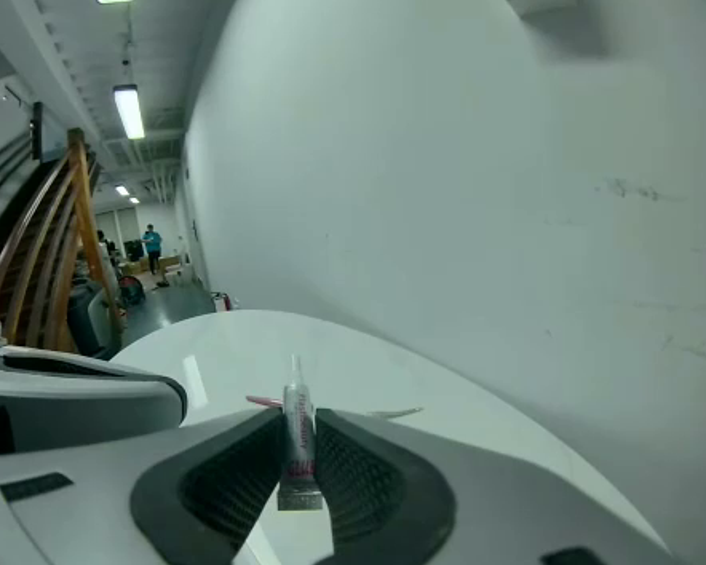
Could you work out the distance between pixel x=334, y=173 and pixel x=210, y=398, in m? about 0.539m
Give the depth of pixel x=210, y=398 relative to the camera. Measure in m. about 0.357m
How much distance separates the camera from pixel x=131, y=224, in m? about 3.293m
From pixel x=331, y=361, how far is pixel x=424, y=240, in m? about 0.296m
